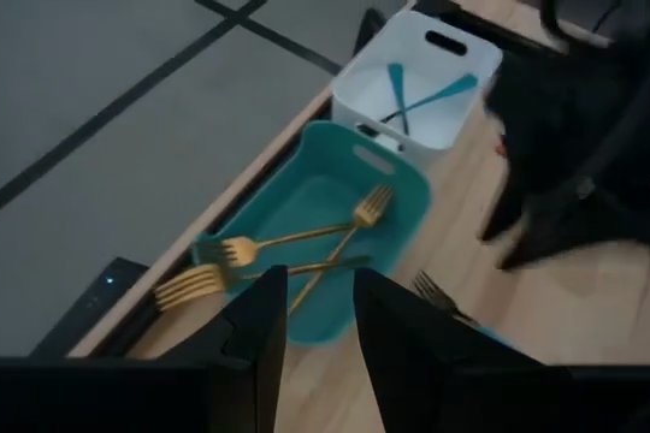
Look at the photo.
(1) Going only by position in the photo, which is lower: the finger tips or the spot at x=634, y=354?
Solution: the spot at x=634, y=354
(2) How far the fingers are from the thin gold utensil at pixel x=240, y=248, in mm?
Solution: 241
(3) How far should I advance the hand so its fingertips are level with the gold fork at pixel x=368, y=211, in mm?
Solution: 285
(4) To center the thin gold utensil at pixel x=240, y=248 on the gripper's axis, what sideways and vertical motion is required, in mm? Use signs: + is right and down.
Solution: -57, +85
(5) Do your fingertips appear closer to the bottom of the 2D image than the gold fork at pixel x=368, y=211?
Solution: yes
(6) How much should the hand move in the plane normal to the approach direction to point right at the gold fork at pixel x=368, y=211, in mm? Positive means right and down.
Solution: +68, +73
